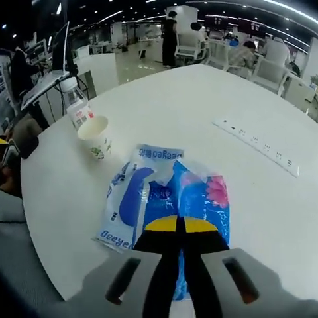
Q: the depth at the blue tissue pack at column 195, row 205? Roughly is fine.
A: That's 5 inches.
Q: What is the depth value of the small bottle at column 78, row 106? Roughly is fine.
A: Around 9 inches.
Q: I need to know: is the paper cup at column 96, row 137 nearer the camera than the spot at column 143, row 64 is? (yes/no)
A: yes
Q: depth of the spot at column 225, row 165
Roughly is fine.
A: 11 inches.
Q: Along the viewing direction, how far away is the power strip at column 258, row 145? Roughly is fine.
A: Looks like 12 inches.
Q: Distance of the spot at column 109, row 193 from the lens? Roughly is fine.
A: The camera is 9 inches from the spot at column 109, row 193.
